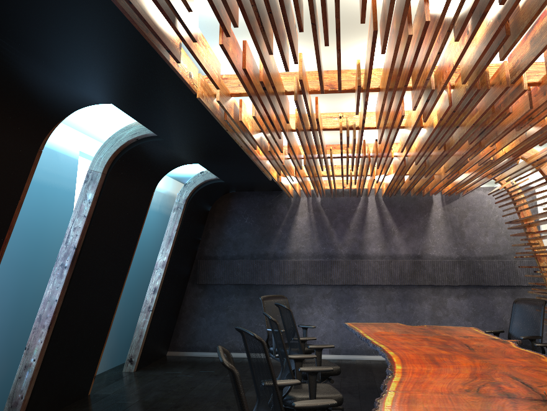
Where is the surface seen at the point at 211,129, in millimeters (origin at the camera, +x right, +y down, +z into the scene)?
(-658, -804, 5718)

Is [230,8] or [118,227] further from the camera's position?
[118,227]

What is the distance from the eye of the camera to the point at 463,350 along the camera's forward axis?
5.83 m

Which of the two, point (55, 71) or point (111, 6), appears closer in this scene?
point (111, 6)

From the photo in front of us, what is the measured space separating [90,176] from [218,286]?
5.16m

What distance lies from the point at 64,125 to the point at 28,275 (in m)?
2.06

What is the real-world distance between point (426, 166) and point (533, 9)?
486cm

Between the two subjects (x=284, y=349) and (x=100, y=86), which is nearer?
(x=100, y=86)

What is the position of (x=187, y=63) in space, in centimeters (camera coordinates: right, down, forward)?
(-63, -102, 384)

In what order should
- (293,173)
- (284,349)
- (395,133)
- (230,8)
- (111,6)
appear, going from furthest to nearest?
1. (293,173)
2. (395,133)
3. (284,349)
4. (111,6)
5. (230,8)

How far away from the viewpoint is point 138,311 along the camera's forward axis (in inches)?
421

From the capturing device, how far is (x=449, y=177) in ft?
26.8

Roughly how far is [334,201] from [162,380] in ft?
14.5

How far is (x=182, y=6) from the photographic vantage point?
110 inches

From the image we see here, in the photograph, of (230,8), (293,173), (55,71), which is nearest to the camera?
(230,8)

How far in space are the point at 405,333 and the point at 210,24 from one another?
4753 millimetres

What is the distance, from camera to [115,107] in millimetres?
6800

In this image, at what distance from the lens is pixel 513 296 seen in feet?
33.5

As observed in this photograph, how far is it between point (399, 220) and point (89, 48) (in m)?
8.05

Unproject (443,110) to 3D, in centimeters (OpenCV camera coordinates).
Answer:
(147, -81, 465)

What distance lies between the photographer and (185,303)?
11.0m

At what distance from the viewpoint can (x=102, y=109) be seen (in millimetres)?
6856

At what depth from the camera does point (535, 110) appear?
4593 millimetres
